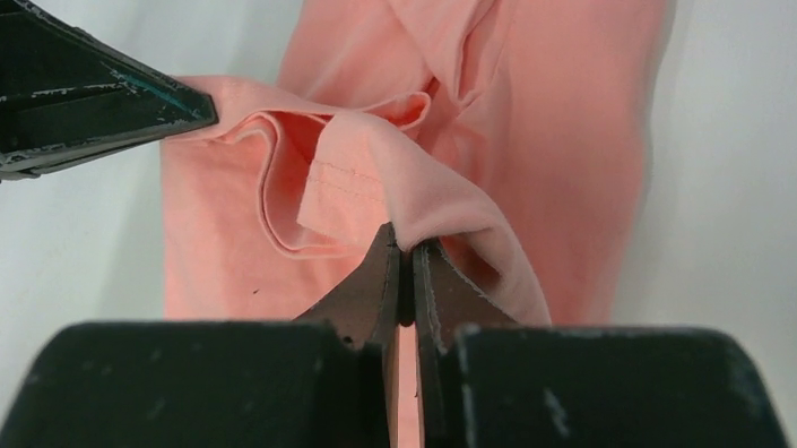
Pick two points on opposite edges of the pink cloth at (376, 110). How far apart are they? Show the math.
Physical span ≈ 19.7 cm
Edges: (217, 108), (642, 114)
Span in the image = √((642 − 217)² + (114 − 108)²) = 425 px
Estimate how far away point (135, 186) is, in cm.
34.8
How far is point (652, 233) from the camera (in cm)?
22.2
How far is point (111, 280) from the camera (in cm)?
33.6
